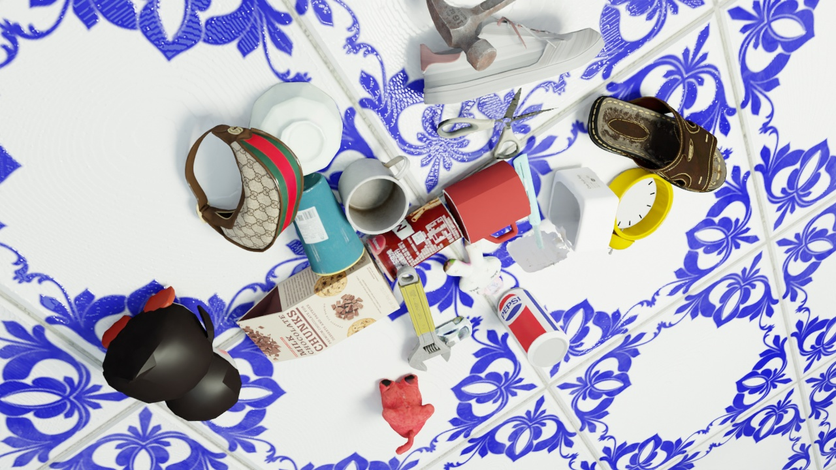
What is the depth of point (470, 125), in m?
0.786
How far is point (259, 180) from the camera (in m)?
0.693
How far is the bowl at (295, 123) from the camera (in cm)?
73.1
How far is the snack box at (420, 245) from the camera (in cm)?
85.1
